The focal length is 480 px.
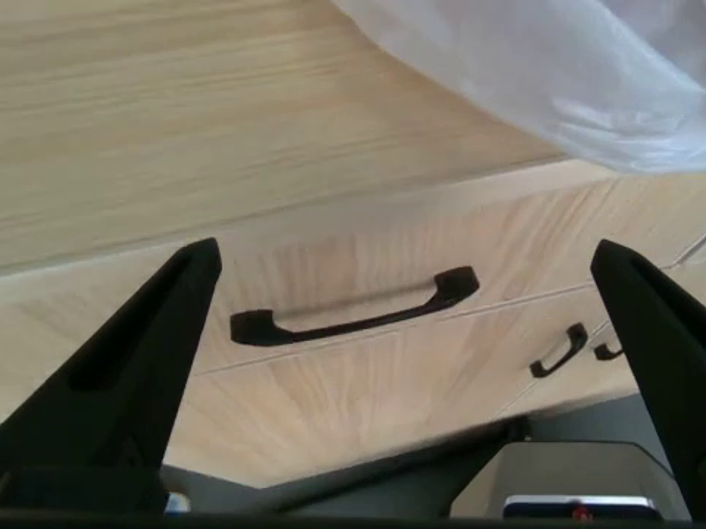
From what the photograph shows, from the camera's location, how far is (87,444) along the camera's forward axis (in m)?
0.07

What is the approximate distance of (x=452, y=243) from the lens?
0.23 m

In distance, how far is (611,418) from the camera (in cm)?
98.2

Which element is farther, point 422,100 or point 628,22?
point 422,100

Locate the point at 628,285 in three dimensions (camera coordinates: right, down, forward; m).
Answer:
(0.063, 0.005, 0.110)

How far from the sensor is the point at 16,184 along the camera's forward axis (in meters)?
0.19

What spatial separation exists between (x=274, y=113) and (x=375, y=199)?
5.4 cm

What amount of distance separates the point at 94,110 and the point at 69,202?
0.131 feet

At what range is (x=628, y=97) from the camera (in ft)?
0.45

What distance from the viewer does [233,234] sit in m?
0.18

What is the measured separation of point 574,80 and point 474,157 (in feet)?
0.17

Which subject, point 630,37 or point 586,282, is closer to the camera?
point 630,37

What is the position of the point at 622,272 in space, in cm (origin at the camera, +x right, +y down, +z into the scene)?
(6.4, 0.2, 11.2)

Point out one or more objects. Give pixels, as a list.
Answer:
- black handle [358, 324]

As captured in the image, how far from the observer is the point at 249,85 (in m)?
0.20

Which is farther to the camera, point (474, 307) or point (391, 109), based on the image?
point (474, 307)

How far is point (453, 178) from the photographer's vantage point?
7.32 inches

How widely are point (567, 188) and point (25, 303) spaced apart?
222 millimetres
